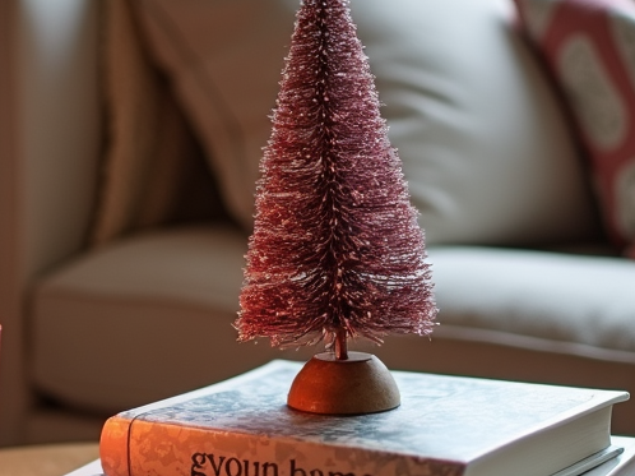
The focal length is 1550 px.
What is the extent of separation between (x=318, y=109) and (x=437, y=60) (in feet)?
3.10

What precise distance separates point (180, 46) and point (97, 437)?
1.52ft

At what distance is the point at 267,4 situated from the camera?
1735 mm

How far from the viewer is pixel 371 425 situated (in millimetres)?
804

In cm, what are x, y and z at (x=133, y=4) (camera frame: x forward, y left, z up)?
(185, 22, 28)

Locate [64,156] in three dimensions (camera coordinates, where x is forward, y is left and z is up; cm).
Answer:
(180, 30, 10)

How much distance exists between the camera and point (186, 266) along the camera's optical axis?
168cm

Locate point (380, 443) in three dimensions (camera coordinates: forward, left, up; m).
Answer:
(0.77, -0.03, -0.10)

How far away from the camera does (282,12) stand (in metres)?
1.74

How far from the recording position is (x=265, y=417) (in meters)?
0.82

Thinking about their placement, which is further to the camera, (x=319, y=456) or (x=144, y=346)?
(x=144, y=346)

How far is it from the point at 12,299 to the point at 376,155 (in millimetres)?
996

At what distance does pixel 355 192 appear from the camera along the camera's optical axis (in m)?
0.82

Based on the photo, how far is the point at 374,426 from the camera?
801 millimetres

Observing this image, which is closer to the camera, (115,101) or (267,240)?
(267,240)

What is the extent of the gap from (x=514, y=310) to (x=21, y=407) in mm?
594

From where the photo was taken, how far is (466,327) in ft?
4.92

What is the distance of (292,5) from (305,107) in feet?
3.07

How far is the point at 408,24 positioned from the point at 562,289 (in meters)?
0.40

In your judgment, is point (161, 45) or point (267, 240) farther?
point (161, 45)

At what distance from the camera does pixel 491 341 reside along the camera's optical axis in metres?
1.48
